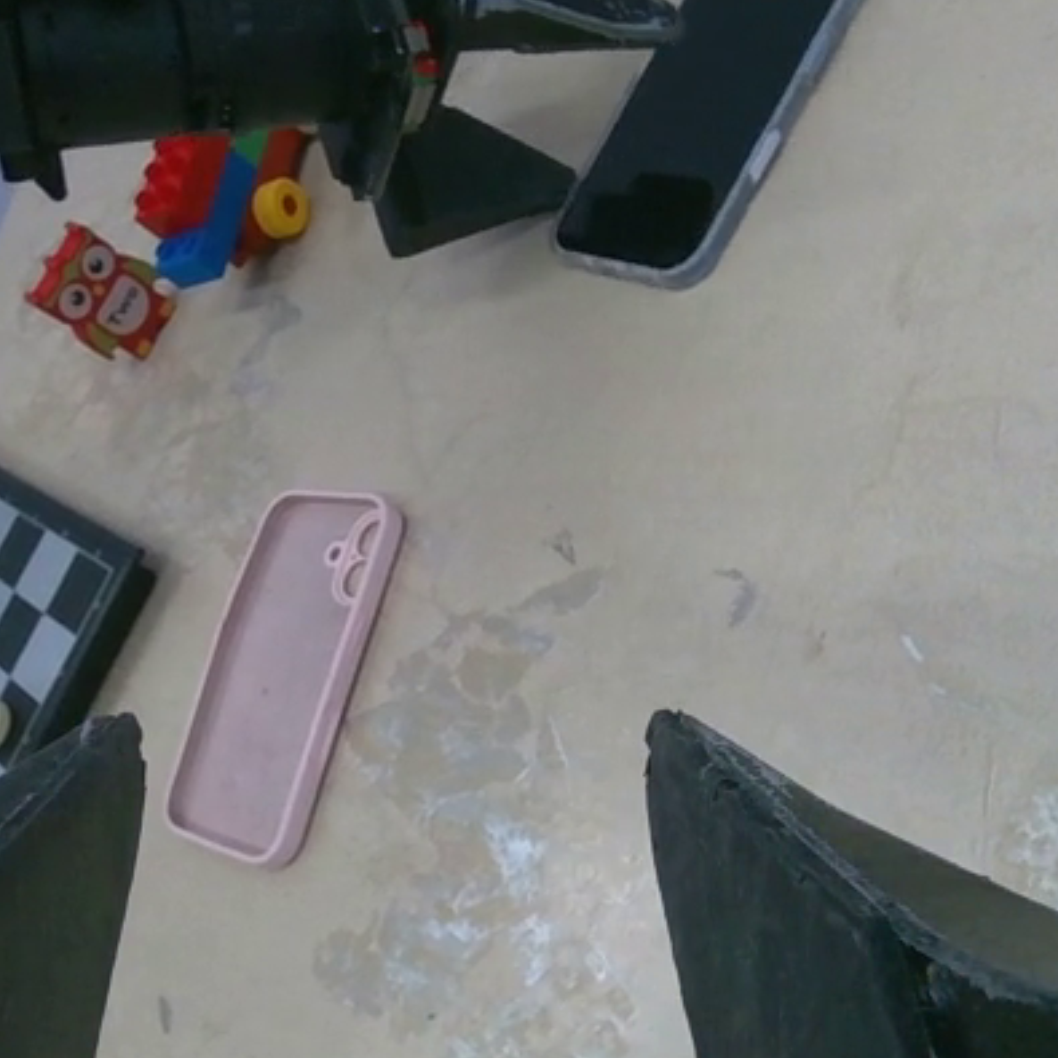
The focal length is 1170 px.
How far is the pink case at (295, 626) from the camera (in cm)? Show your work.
Real size ≈ 15.4 cm
Opposite edges: (222, 851), (339, 492)
Size in pixels = √((339 − 222)² + (851 − 492)²) = 378 px
Distance = focal length × real size ÷ size in pixels = 1170 × 15.4 ÷ 378 = 47.7 cm
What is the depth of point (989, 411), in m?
0.331
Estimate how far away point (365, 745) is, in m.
0.435
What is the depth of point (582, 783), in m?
0.372
